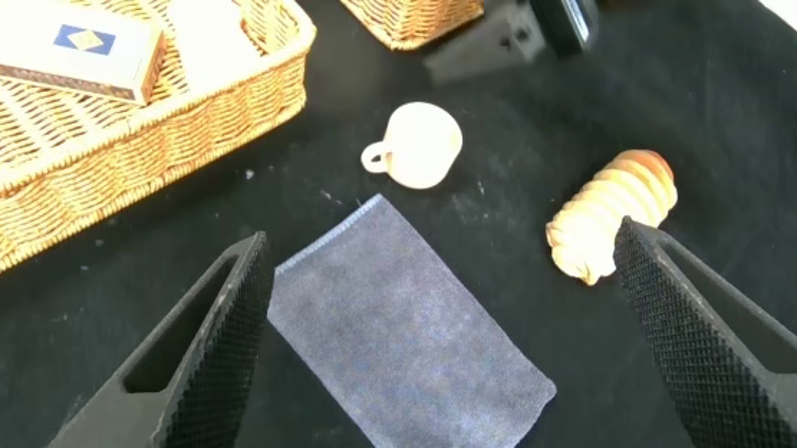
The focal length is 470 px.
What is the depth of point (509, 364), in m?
0.304
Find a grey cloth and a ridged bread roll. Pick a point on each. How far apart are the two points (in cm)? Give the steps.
Grey cloth: pixel (417, 361), depth ≈ 28.7 cm
Ridged bread roll: pixel (631, 191), depth ≈ 36.4 cm
Difference across the image ≈ 20.6 cm
Depth difference = 36.4 − 28.7 = 7.7 cm
Total distance = √(difference across the image² + depth difference²) = √(20.6² + 7.7²) = 22.0 cm
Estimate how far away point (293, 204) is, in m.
0.321
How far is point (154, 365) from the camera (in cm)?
7.5
